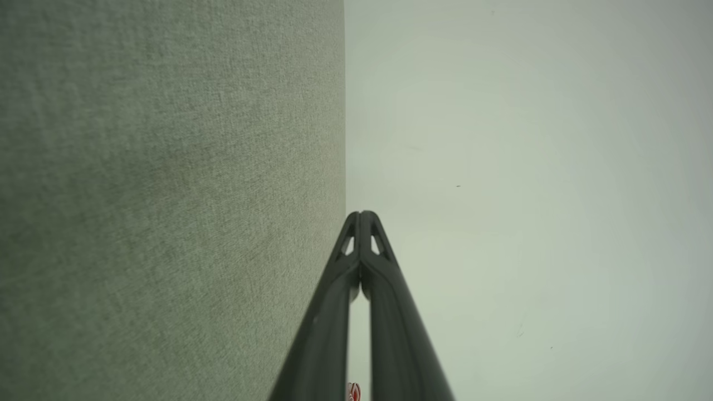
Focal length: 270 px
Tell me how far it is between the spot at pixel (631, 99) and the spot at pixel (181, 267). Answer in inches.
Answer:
21.7 inches
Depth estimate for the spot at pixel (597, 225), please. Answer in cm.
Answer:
41.4 centimetres
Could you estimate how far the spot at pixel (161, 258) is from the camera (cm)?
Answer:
9.7 centimetres
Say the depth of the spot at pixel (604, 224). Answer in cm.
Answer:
41.1 centimetres
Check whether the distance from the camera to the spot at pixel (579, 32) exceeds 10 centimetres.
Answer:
yes
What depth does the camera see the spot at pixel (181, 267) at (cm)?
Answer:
10.0 centimetres
